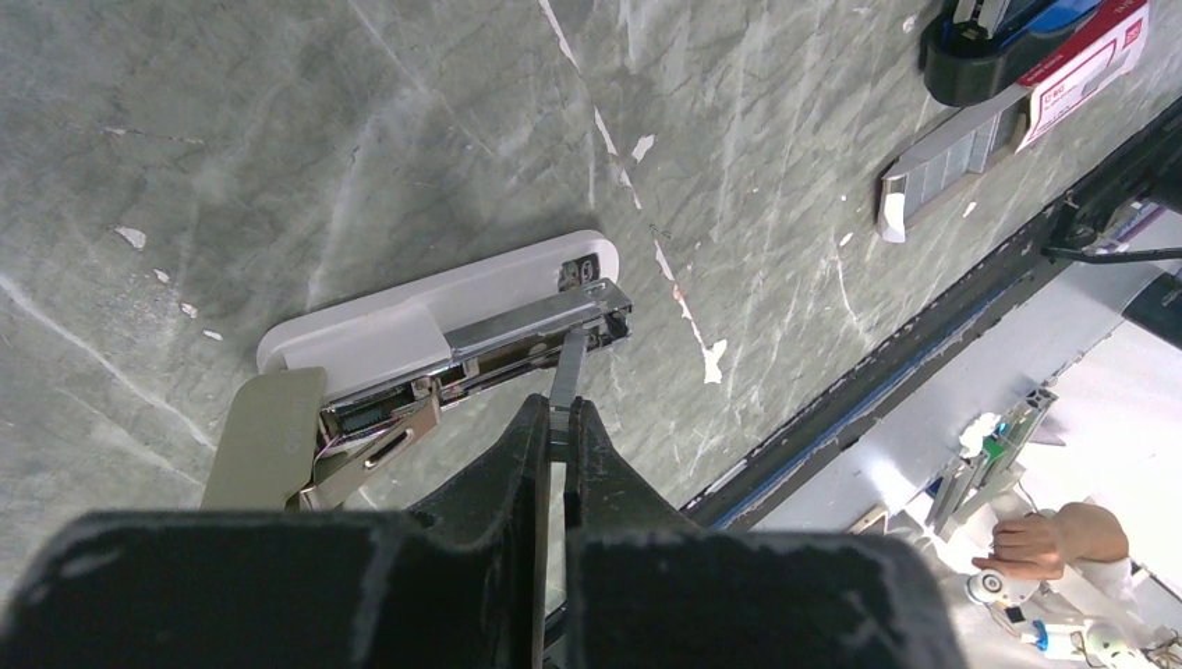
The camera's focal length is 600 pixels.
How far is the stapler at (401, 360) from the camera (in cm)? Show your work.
True size ~ 11.8 cm
Opposite edges: (211, 473), (606, 240)
Apparent size = sqrt((606 - 211)**2 + (473 - 240)**2) = 459 px
Distance = focal length * true size / apparent size = 600 * 11.8 / 459 = 15.4 cm
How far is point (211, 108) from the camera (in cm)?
11.6
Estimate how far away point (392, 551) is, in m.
0.034
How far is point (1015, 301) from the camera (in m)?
0.470
